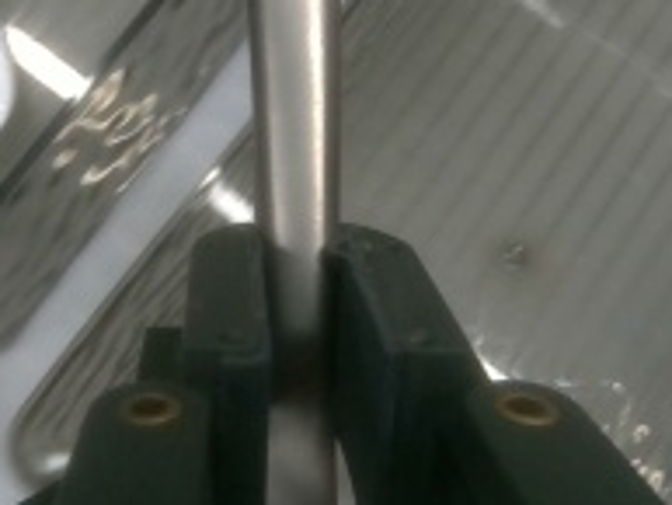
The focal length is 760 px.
Depth of the point seen at (287, 43) from the viewer? Measure in cm. Digits only.
Answer:
8.4
Under 10 cm from the camera, the surface at (12, 235)? Write 1 for yes and 0 for no.
Answer:
0
How far away from the viewer does the surface at (395, 47) sit? Measure in cm. Digits only.
Answer:
26.4
Roughly how far is the surface at (228, 259) from the point seen at (287, 43) in the actual scene? Measure in cm. Digits only.
Answer:
2.5
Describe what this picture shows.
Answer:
A dark gripper holds a long, smooth metal piece above shiny grey surfaces, some with ridges and others with bright, wavy reflections.
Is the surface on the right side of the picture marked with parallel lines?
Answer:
Yes, parallel lines run diagonally across it.
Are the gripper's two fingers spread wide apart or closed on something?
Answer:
Closed on something
